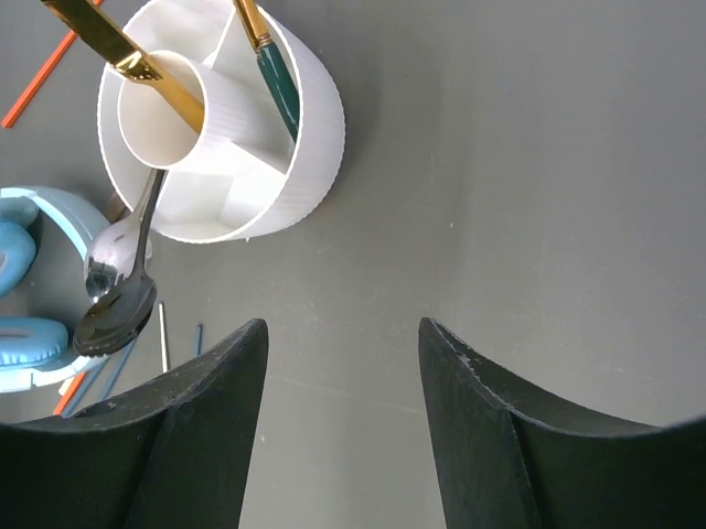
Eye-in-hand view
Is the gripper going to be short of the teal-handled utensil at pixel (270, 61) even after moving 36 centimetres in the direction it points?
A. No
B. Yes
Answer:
A
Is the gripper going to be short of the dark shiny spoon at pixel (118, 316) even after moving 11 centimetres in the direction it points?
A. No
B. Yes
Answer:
A
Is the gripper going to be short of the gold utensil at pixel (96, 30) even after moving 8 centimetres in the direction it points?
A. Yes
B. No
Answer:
A
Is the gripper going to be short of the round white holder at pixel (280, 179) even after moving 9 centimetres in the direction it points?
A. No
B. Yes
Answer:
B
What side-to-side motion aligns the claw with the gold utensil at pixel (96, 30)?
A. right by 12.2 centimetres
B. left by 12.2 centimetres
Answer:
B
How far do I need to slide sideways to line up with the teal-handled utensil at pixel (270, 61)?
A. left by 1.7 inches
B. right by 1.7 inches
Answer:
A
